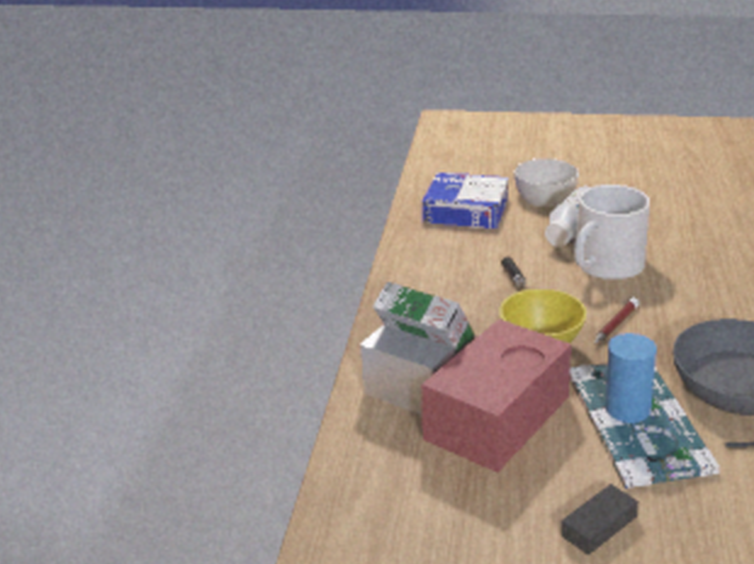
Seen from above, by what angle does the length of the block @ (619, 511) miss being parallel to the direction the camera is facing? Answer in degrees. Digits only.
53

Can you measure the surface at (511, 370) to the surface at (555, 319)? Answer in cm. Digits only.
16.3

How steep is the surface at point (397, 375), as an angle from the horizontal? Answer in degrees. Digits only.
90

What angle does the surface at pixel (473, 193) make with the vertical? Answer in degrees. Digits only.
88

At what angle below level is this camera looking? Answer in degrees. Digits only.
31

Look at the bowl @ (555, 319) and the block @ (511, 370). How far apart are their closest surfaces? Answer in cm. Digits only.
1.4

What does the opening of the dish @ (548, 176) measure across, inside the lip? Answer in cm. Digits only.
8.1

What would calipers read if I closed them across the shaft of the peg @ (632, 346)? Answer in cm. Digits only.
4.2

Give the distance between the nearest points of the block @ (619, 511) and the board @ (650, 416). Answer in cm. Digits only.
1.9

